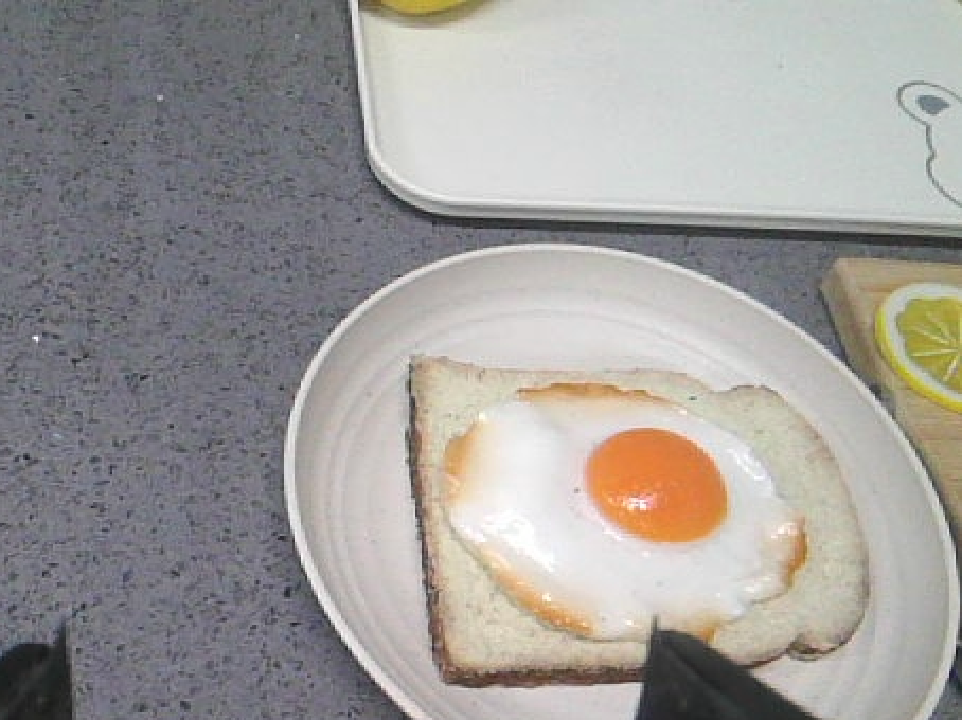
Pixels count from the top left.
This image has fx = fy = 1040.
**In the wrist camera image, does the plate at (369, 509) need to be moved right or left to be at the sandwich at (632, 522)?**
Right.

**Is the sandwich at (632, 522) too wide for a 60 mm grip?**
Yes.

